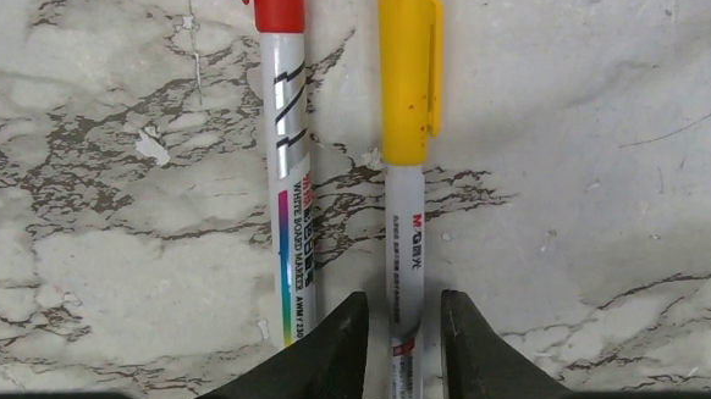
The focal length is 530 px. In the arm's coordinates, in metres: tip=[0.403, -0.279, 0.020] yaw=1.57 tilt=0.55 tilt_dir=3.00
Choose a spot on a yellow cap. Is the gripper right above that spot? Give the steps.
Yellow cap: at (409, 6)
Going straight down, the gripper lands at: (405, 301)
Gap right in the image ≈ 0.001 m
Gap up in the image ≈ 0.076 m
Image right, in the arm's axes = (cos(yaw), sin(yaw)) = (cos(1.57), sin(1.57)) = (0.001, 1.000)
Image up, in the arm's axes = (-sin(yaw), cos(yaw)) = (-1.000, 0.001)
Move = gap right × image right + gap up × image up = 0.001 × (0.001, 1.000) + 0.076 × (-1.000, 0.001) = (-0.076, 0.001) m
Goal = tip + move = (0.403, -0.279) + (-0.076, 0.001) = (0.327, -0.278) m
Distance to move = √((-0.076)² + 0.001²) = 0.076 m
Lined up (within 0.02 m)? 0.076 ≥ 0.02, so no
